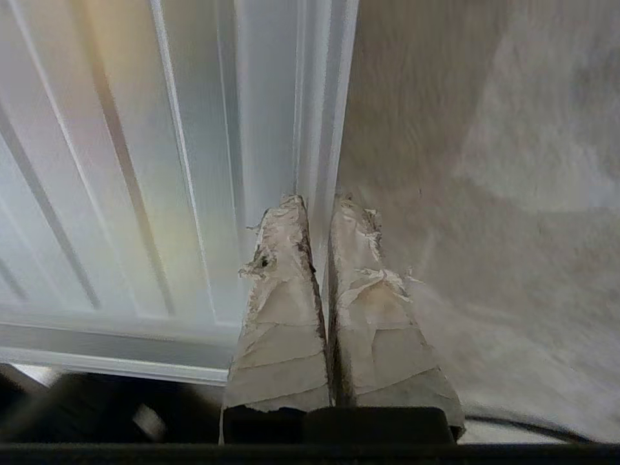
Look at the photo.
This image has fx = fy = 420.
Question: Which of the two, the point at <606, 130> or the point at <526, 396>, is further from the camera?
Answer: the point at <526, 396>

Question: Is the point at <402, 258> or is the point at <609, 45> the farther one from the camera?
Answer: the point at <402, 258>

Question: Estimate depth: the point at <476, 188>.
Answer: 18.2 cm

Question: Tell me the distance from the viewpoint to the point at <140, 147>.
Answer: 16.5 cm

